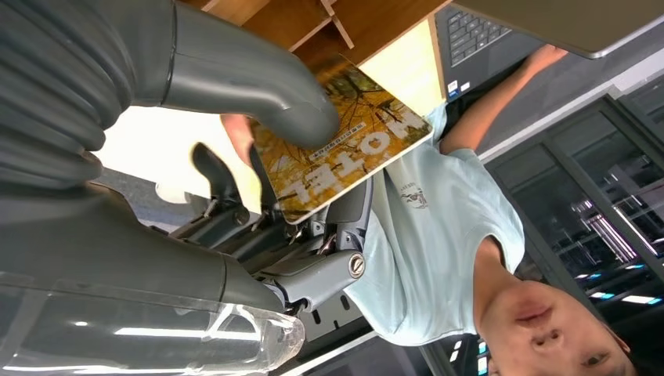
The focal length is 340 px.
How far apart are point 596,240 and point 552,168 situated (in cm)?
81.1

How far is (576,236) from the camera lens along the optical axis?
3254 millimetres

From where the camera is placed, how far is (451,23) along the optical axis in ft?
1.438

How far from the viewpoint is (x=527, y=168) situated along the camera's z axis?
348.4cm

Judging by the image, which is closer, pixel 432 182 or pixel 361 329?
pixel 432 182

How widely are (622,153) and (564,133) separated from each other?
549 millimetres

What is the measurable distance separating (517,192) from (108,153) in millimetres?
3753

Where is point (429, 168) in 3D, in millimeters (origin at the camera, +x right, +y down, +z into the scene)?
(190, -46, 650)

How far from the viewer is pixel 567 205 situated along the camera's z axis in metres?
3.340

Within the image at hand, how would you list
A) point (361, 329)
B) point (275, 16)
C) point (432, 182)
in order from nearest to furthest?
1. point (275, 16)
2. point (432, 182)
3. point (361, 329)

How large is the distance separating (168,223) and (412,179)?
1675 mm

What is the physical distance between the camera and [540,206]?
132.82 inches

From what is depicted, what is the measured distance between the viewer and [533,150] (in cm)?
351.8

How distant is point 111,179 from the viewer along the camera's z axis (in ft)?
4.721

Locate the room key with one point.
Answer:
[345,150]

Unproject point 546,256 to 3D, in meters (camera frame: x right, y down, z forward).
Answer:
(2.079, 0.618, 3.228)

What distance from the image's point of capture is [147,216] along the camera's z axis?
1766mm
